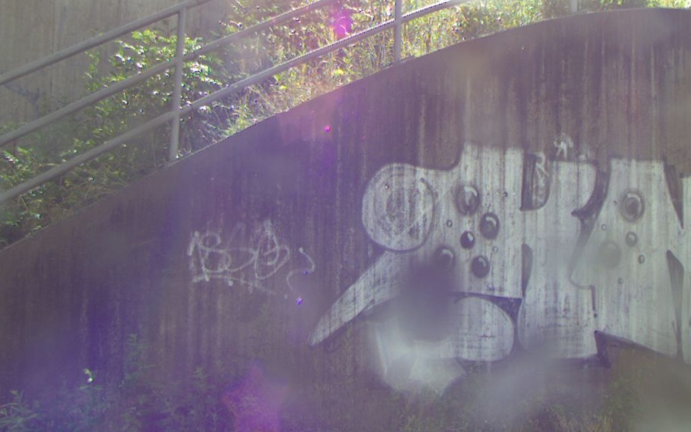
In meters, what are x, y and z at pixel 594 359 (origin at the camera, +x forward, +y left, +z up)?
(7.05, -2.27, -1.27)

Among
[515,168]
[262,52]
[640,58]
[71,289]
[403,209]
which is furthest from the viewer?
[262,52]

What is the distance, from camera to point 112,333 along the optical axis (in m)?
5.35

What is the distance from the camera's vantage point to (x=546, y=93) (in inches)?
277

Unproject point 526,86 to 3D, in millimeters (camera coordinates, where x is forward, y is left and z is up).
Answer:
(7004, -1633, 1126)

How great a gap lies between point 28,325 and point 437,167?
11.5 feet

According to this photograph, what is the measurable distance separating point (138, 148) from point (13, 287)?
5.92 ft

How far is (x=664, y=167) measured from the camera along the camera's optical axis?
24.4ft

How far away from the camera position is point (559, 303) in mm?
7040

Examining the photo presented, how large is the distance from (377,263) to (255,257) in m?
1.06

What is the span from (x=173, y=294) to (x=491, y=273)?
9.31 ft

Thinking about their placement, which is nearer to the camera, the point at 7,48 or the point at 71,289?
the point at 71,289

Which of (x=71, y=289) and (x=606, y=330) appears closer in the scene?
(x=71, y=289)

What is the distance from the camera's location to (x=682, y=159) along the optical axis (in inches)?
296

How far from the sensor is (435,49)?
660cm

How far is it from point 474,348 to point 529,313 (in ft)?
2.04

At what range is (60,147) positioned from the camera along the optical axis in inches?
255

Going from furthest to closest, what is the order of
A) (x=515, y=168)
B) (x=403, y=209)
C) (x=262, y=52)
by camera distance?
1. (x=262, y=52)
2. (x=515, y=168)
3. (x=403, y=209)

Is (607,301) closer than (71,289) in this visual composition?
No

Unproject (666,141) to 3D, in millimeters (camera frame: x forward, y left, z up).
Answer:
(7436, -3054, 683)

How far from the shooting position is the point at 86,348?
5.25 metres

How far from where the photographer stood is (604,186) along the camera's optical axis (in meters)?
7.25

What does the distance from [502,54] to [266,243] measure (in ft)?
9.08
